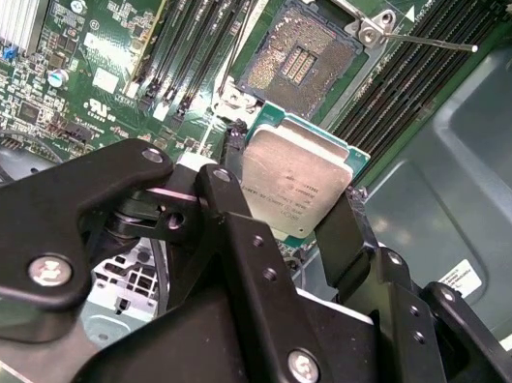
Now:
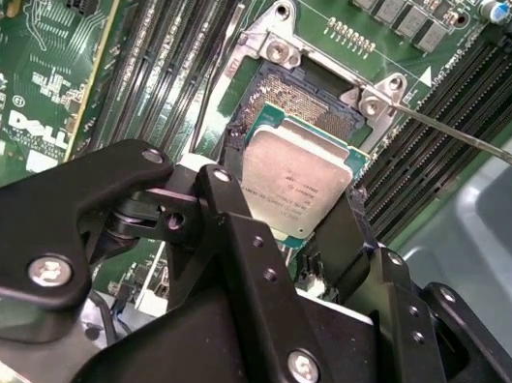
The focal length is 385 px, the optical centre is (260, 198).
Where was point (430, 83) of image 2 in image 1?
[413, 19]
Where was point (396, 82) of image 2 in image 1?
[387, 18]
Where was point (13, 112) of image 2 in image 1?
[88, 34]
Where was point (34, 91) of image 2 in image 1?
[107, 16]
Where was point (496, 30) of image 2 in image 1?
out of view
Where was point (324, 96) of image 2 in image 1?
[333, 26]
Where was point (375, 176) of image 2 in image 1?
[369, 96]
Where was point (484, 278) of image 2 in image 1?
[451, 168]
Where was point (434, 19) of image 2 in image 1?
out of view
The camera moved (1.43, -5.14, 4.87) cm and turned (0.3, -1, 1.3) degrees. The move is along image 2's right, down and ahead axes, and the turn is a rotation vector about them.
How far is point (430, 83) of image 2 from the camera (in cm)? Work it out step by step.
Same point in image 1: (413, 19)
Lens distortion: small
Corrected for the turn = (413, 19) rotated by (-0.3, 1, -1.3) degrees = (416, 17)
Disparity in y = 17 - 83 = -66 px
Pixels from centre = 17 - 198 = -181 px
Depth = (focal length * move down - pixels from centre * move ahead) / disparity = (385 * (-5.14) - (-181) * 4.87) / (-66) = (-1978.9 - (-881.47)) / (-66) = -1097.43 / (-66) = 16.6 cm
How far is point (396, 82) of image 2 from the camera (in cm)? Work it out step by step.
Same point in image 1: (387, 18)
Lens distortion: small
Corrected for the turn = (387, 18) rotated by (-0.3, 1, -1.3) degrees = (390, 16)
Disparity in y = 16 - 82 = -66 px
Pixels from centre = 16 - 198 = -182 px
Depth = (focal length * move down - pixels from centre * move ahead) / disparity = (385 * (-5.14) - (-182) * 4.87) / (-66) = (-1978.9 - (-886.34)) / (-66) = -1092.56 / (-66) = 16.6 cm
